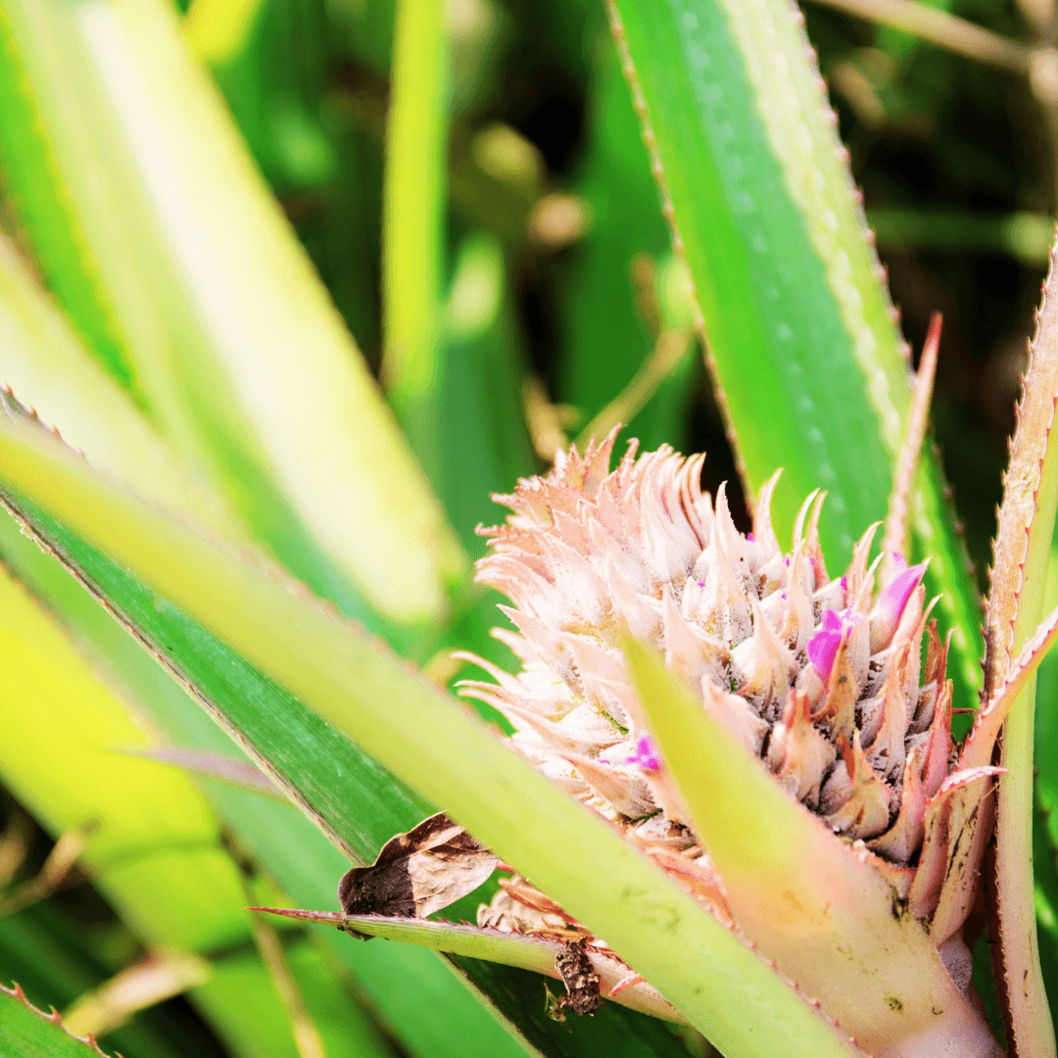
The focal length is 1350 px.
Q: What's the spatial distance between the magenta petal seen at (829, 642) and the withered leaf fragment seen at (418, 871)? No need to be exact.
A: approximately 0.08 m
